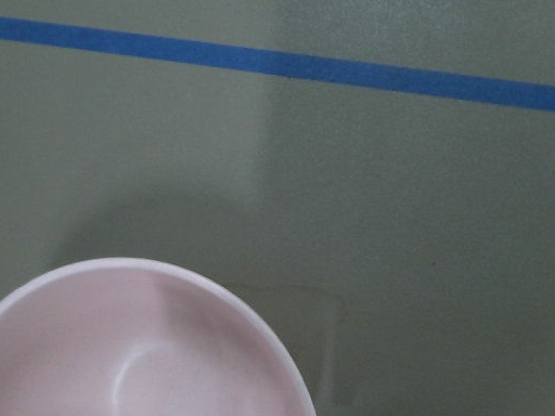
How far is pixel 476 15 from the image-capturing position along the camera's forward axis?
201 millimetres

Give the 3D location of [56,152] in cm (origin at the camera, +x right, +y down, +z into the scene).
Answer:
(-9.5, -2.4, 21.5)

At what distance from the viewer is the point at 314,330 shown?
0.665 ft

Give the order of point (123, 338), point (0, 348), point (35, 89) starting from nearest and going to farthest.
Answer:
point (0, 348) < point (123, 338) < point (35, 89)

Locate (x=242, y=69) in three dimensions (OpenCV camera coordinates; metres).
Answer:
(-0.015, -0.058, 0.208)

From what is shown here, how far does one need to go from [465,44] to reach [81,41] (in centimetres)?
16.1

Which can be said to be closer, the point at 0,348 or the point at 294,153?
the point at 0,348

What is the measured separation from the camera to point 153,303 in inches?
7.19

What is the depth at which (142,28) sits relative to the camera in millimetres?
213

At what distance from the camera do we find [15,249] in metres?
0.215

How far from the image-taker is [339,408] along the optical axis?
201mm

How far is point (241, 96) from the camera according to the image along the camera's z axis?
208 millimetres

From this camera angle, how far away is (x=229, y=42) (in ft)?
0.687

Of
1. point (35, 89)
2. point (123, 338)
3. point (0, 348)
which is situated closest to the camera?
point (0, 348)

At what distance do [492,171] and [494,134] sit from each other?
0.015 meters

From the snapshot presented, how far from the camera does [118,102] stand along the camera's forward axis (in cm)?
21.3

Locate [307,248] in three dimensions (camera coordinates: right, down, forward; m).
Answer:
(0.012, 0.017, 0.204)

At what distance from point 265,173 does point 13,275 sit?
0.385ft

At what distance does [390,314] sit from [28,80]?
184 mm

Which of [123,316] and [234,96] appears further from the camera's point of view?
[234,96]

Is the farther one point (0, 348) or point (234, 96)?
point (234, 96)

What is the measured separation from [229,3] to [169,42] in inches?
1.19

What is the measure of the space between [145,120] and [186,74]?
0.026 m
